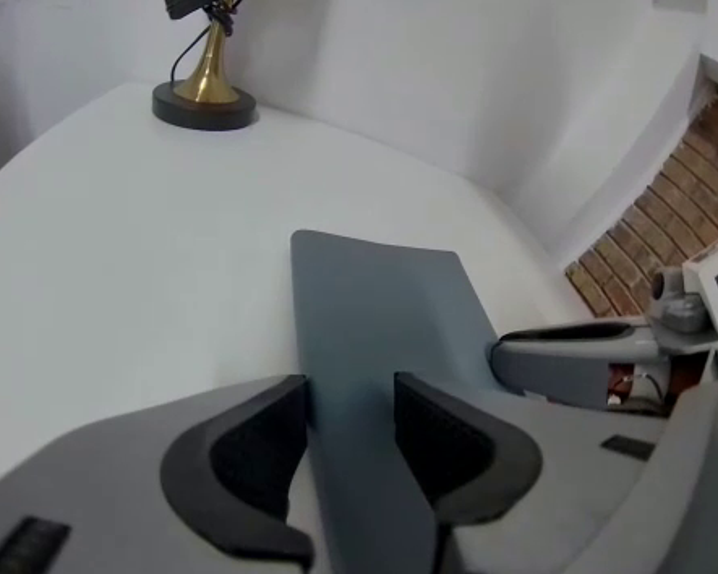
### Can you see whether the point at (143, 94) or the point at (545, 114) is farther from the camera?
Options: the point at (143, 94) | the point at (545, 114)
the point at (545, 114)

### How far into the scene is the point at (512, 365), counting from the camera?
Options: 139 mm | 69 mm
139 mm

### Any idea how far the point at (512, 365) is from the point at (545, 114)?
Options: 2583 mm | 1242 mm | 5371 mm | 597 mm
597 mm

